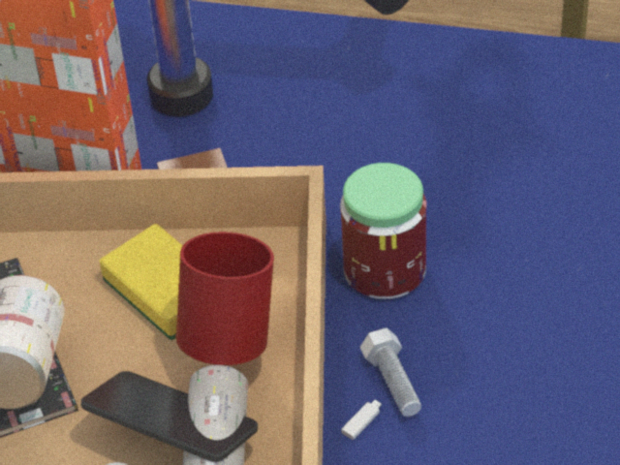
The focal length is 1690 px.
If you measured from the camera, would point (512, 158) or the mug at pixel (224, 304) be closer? the mug at pixel (224, 304)
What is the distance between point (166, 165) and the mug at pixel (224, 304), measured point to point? 0.32 metres
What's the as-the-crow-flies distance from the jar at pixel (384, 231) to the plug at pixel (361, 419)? 0.18 metres
